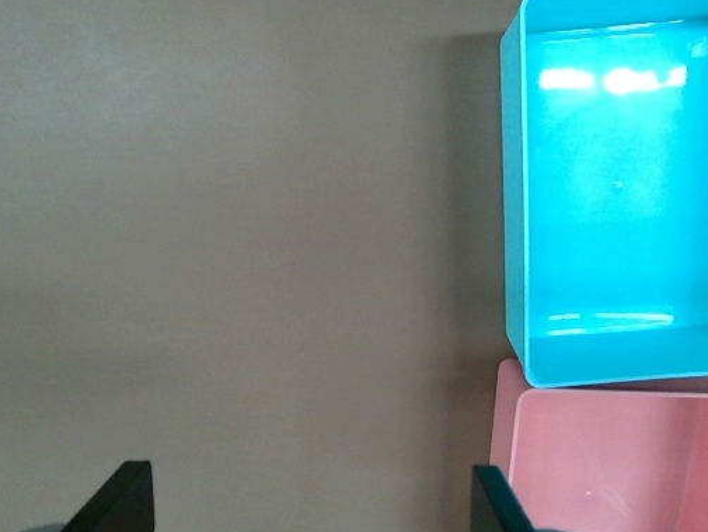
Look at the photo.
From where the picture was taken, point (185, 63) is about 45.9 centimetres away.
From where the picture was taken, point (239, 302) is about 50.2 centimetres away.
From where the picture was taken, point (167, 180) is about 47.8 centimetres away.
